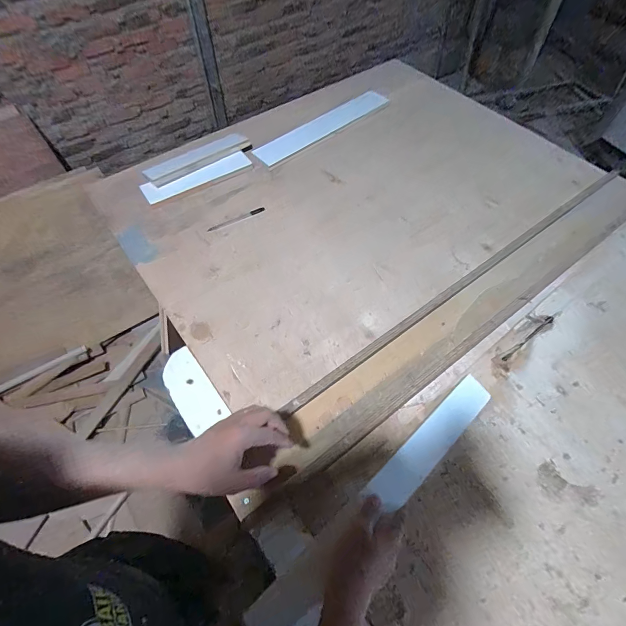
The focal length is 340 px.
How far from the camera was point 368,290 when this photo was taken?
2.591 feet

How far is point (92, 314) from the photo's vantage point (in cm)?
160.2

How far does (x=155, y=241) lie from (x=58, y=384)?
3.269 ft

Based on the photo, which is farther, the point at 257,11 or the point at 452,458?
the point at 257,11

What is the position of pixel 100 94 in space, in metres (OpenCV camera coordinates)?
(-1.013, -1.041, 1.631)

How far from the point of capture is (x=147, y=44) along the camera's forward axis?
5.363ft

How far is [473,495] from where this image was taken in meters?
0.569

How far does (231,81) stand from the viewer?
204.8 centimetres

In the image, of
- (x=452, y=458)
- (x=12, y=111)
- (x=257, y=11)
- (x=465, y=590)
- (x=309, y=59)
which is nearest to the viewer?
(x=465, y=590)

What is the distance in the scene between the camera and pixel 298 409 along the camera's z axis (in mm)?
618

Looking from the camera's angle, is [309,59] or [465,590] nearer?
[465,590]

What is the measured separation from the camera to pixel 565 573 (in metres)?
0.519

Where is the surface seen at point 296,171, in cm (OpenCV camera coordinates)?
(-4.9, -42.1, 101.5)

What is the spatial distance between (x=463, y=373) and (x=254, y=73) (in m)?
2.225

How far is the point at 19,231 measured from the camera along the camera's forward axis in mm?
1438

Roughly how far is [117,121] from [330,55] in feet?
4.845

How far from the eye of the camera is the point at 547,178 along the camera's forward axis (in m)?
0.964

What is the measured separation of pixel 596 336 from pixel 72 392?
177.1 cm

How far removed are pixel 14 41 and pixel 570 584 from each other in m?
2.264

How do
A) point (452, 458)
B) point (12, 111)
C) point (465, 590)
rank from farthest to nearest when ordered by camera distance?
point (12, 111) → point (452, 458) → point (465, 590)

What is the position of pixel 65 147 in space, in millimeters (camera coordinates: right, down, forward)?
(-1203, -807, 1667)

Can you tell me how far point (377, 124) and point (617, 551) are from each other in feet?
3.933

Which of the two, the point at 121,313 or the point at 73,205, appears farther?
the point at 121,313
